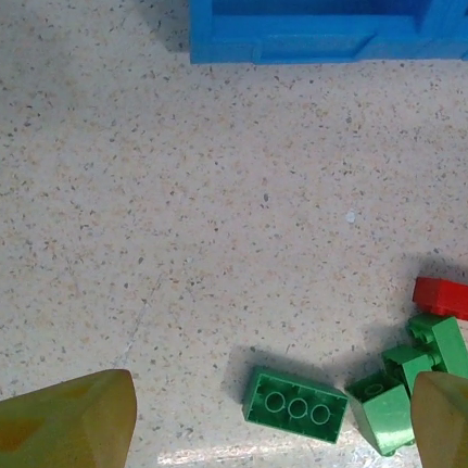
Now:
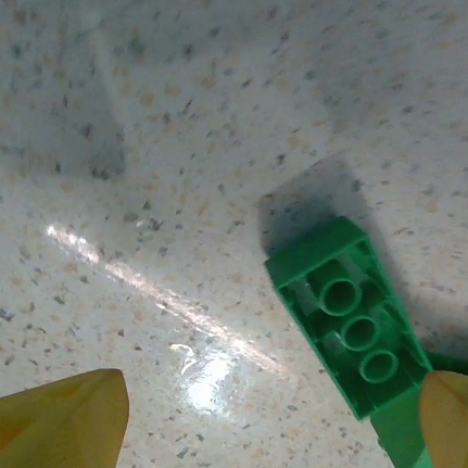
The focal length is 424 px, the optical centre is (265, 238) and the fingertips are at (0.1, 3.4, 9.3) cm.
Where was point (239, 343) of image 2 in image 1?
[265, 449]
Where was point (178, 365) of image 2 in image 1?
out of view
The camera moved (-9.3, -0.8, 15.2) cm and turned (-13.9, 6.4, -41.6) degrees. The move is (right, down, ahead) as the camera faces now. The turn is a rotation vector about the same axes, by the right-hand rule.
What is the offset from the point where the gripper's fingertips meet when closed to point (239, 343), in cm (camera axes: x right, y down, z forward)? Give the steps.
Same point in image 1: (265, 449)
Lens distortion: small
With the camera's turn undone = (265, 449) rotated by (13.9, -6.4, 41.6) degrees = (125, 279)
Parallax in x = 125 - 239 = -114 px
Pixels from centre = 125 - 265 = -140 px
Depth = (focal length * move right - pixels from centre * move ahead) / parallax = (424 * (-9.3) - (-140) * 15.2) / (-114) = (-3943.2 - (-2128)) / (-114) = -1815.2 / (-114) = 15.9 cm
Right of the camera = (x - centre x) * depth / focal length = (239 - 265) * 15.9 / 424 = -1.0 cm
Down from the camera = (y - centre y) * depth / focal length = (343 - 238) * 15.9 / 424 = 3.9 cm
From the fingertips = (right, down, depth) - fingertips = (-1.0, 3.9, 15.9) - (0.1, 3.4, 9.3) = (-1.1, 0.5, 6.6) cm
If I closed now, would that point be between the fingertips? no
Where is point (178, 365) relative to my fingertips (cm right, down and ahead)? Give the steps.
Same point in image 1: out of view, so can't triangulate
Depth ~ 15.3 cm
Right of the camera = (x - centre x) * depth / focal length = (178 - 265) * 15.3 / 424 = -3.1 cm
Down from the camera = (y - centre y) * depth / focal length = (365 - 238) * 15.3 / 424 = 4.6 cm
From the fingertips = (right, down, depth) - fingertips = (-3.1, 4.6, 15.3) - (0.1, 3.4, 9.3) = (-3.2, 1.2, 6.0) cm
If I closed now, would that point be between the fingertips? no
